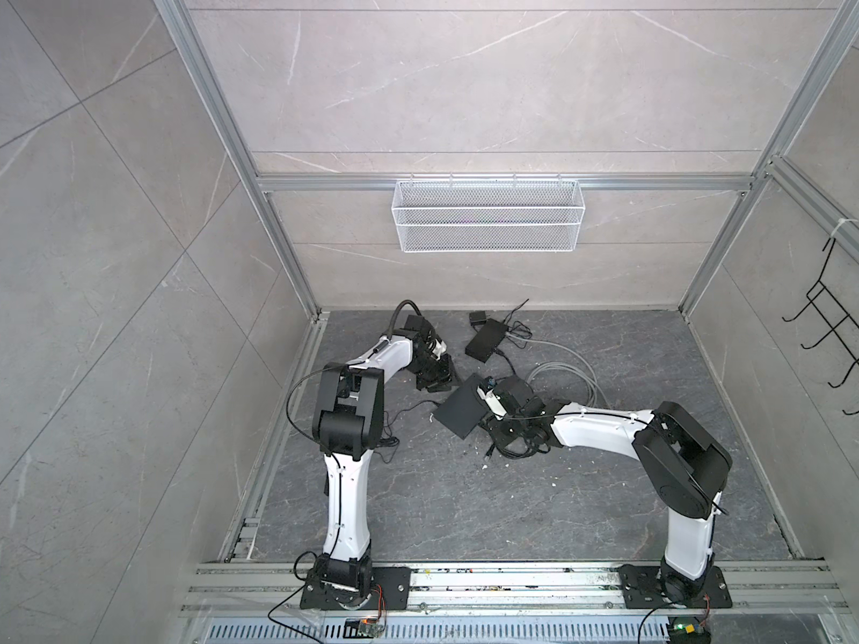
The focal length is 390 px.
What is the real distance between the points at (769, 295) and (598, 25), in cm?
70.5
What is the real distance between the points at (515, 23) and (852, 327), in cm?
83.6
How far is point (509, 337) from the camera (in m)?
1.159
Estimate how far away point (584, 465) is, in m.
0.911
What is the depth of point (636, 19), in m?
0.717
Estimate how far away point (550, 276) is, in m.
1.186
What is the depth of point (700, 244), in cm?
110.1
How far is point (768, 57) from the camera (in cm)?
76.9
